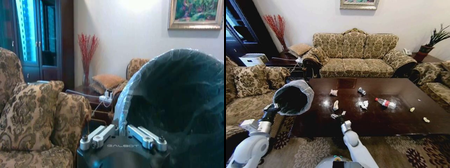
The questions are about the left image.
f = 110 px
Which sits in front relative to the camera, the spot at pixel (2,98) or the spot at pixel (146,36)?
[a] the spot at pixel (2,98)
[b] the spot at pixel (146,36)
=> a
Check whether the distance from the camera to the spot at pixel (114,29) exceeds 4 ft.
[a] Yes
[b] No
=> a
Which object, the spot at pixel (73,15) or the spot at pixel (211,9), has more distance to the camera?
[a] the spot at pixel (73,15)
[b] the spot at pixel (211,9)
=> a
